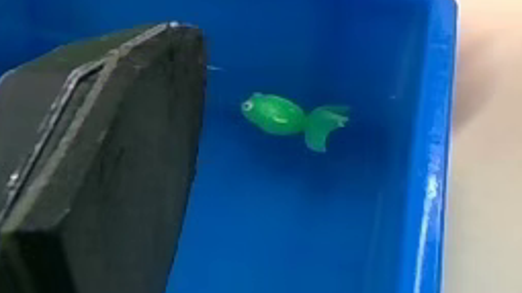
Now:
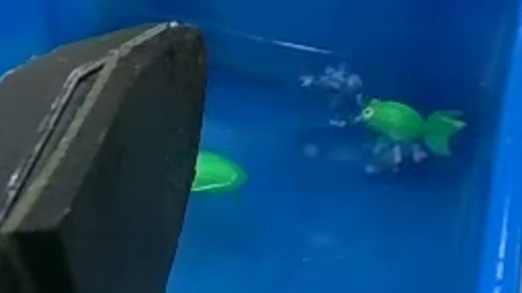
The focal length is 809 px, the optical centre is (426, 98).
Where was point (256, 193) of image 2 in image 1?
hidden
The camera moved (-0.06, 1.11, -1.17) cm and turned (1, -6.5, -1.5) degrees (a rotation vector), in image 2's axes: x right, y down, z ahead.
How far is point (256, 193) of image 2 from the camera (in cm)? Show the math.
Same point in image 1: hidden, so can't triangulate
Estimated depth ~ 27.9 cm
